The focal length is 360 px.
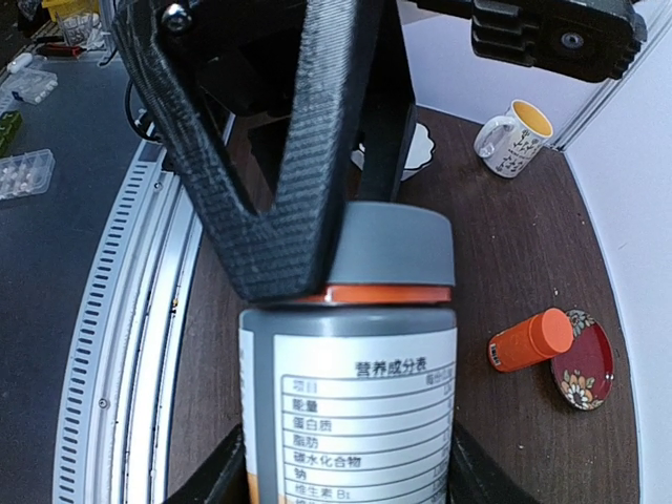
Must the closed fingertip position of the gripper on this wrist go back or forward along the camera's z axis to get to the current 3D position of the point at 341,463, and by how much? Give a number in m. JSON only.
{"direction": "back", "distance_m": 0.036}

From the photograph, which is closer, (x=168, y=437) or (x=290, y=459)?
(x=290, y=459)

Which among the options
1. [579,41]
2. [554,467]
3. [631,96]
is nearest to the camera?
[579,41]

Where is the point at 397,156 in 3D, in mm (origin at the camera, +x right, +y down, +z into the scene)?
(20, -33, 125)

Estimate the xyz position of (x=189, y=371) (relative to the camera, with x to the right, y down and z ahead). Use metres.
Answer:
(-0.156, 0.126, 0.331)

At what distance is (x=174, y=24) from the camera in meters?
0.062

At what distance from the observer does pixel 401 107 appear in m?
0.128

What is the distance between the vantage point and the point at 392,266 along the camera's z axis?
62 mm

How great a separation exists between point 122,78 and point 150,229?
33.4 centimetres

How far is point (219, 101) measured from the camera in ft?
0.382

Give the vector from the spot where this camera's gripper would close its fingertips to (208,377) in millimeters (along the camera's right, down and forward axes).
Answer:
(-138, 77, 241)

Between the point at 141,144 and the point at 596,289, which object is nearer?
the point at 141,144

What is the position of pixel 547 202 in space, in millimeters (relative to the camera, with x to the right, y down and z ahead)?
(393, -90, 597)

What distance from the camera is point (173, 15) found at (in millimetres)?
60

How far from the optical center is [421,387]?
0.061 meters

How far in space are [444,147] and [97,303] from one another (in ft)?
1.879

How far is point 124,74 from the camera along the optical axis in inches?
19.74

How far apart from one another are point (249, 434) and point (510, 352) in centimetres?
38.9

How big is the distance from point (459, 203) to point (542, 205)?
19.9 centimetres

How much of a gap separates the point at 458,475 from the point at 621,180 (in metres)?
0.767

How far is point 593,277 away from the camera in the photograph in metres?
0.540

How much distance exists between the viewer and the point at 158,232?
391mm

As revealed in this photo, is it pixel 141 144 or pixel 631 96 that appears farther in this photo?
pixel 631 96

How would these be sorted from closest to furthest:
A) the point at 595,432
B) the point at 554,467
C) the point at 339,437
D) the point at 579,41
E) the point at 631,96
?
the point at 339,437
the point at 579,41
the point at 554,467
the point at 595,432
the point at 631,96

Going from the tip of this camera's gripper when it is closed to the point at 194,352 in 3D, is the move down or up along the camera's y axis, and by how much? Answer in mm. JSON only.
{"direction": "down", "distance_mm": 53}

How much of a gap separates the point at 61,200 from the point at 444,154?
0.595m

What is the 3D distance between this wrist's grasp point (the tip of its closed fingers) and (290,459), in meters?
0.039
